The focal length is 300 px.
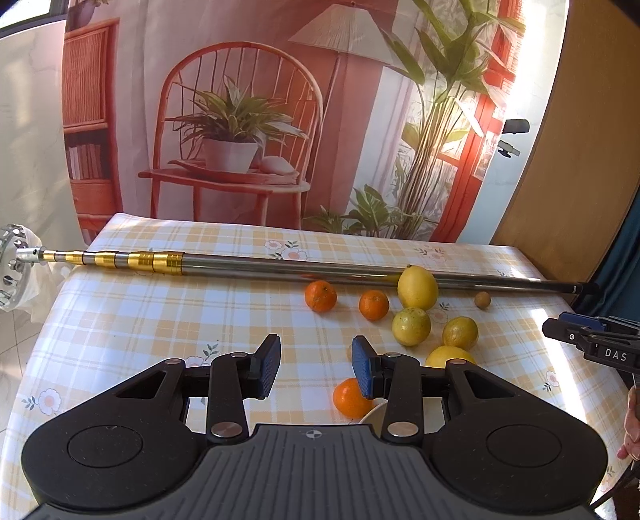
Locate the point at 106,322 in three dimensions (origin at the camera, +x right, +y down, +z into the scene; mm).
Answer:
(-234, 60, 276)

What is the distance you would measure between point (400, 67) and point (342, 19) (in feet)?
0.58

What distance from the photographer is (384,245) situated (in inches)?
20.47

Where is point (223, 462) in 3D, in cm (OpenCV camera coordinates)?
(-1.8, 3.8, 4.8)

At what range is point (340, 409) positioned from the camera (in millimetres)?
248

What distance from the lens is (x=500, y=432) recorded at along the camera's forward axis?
0.169 ft

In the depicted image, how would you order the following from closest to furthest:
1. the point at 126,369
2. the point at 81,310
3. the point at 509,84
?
the point at 126,369 < the point at 81,310 < the point at 509,84

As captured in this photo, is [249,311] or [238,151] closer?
[249,311]

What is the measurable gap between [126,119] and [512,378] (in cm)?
93.4

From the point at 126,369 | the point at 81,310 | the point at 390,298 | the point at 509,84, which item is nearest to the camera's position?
the point at 126,369

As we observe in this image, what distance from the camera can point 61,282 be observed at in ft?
1.05

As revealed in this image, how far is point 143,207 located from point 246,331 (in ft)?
2.06

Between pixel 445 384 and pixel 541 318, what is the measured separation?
0.50 metres

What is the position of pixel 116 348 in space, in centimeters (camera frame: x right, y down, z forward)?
(-20.7, 8.3, 25.7)

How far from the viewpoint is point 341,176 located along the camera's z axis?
749mm

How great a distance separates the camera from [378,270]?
401 mm

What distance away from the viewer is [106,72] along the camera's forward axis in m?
0.48

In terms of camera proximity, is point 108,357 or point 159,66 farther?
point 159,66

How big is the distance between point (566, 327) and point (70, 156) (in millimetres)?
1070

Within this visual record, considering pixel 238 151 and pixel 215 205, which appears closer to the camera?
pixel 238 151

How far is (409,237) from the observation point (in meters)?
0.85

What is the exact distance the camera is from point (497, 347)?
1.170 ft

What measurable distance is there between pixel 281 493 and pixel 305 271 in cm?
34.2
